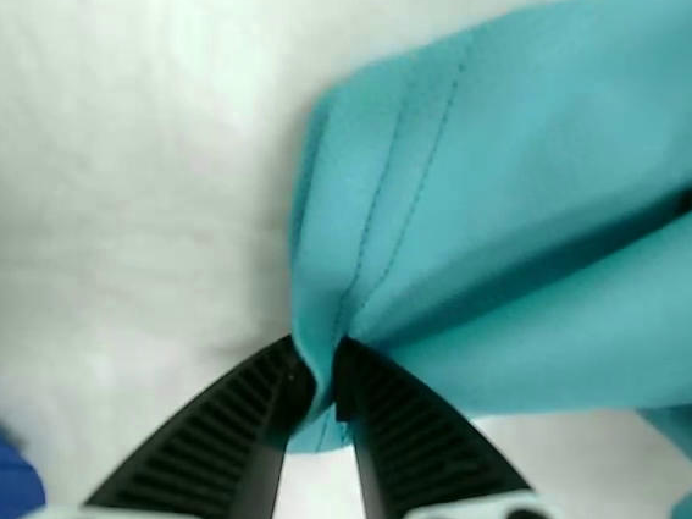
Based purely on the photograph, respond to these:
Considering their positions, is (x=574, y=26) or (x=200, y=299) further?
(x=200, y=299)

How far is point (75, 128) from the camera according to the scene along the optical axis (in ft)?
0.307

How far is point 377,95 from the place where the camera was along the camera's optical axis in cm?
9.0

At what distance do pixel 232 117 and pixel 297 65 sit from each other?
0.046 ft

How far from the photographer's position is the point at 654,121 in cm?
9.2

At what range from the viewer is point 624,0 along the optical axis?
0.084 metres

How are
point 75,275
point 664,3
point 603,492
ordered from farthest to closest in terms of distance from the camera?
point 603,492
point 75,275
point 664,3

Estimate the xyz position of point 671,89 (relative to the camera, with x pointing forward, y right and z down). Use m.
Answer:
(0.091, 0.053, -0.028)

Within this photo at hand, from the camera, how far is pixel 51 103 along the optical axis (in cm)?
9.1

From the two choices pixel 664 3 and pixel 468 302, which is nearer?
pixel 664 3

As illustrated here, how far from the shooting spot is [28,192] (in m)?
0.098

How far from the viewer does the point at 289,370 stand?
0.107 m

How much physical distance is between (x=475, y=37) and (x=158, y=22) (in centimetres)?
4.9

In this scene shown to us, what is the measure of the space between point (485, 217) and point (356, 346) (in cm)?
3.6

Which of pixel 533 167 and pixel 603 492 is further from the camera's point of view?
pixel 603 492

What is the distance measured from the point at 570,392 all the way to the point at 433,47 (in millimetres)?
70

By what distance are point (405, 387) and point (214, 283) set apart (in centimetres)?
4.2

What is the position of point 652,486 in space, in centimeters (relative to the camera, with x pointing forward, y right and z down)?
(13.3, 7.4, 5.5)

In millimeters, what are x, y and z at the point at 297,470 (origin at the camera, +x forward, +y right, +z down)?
(129, -11, 50)

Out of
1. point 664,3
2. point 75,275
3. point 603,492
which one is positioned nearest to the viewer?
point 664,3

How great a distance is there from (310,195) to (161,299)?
0.123ft

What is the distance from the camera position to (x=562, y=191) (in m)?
0.098

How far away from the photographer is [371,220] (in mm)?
100
